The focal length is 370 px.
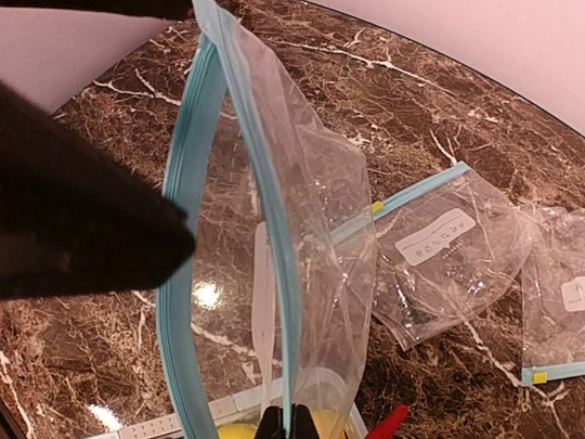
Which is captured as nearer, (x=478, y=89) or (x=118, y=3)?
(x=118, y=3)

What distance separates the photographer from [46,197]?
3.1 centimetres

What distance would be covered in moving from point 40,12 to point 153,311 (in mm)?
457

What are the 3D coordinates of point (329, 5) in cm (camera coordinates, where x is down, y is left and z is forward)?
(-37.9, -6.7, 58.5)

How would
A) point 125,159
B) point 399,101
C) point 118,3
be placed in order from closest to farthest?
point 118,3
point 125,159
point 399,101

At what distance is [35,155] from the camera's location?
0.030 metres

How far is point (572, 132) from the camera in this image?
41.9 cm

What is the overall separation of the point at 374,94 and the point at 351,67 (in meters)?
0.062

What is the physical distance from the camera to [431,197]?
35.9cm

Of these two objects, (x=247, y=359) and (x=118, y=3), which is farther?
(x=247, y=359)

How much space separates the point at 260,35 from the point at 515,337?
52.0 cm

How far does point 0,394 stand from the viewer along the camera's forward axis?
263mm

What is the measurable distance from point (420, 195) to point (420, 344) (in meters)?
0.150

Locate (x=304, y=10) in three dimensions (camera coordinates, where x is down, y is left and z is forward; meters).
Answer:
(-0.353, -0.022, 0.561)

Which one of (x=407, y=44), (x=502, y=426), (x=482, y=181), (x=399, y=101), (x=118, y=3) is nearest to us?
(x=118, y=3)

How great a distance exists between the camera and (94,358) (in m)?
0.289

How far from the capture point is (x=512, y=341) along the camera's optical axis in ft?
0.943

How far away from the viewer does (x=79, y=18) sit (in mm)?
452

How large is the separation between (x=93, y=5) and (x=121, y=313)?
0.282 metres

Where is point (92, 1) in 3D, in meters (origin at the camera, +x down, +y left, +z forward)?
(-0.072, 0.064, 0.095)

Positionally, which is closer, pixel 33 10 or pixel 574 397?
pixel 574 397

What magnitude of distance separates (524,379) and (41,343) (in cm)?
45.5

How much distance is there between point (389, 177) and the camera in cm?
38.0
